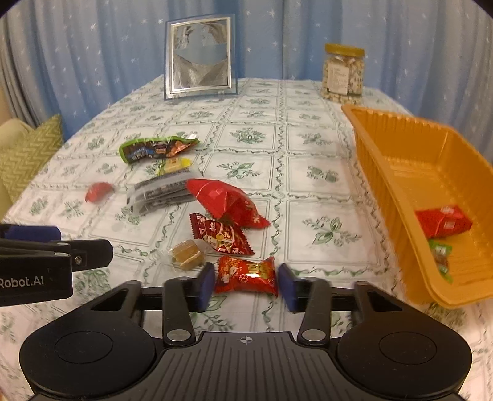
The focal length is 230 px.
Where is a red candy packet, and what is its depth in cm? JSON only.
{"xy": [225, 201], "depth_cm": 16.9}
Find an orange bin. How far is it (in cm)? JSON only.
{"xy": [416, 163], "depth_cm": 27.2}
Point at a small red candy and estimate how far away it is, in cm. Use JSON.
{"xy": [98, 190], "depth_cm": 24.2}
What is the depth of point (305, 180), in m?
0.251
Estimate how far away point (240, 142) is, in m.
0.321
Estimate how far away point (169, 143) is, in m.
0.290
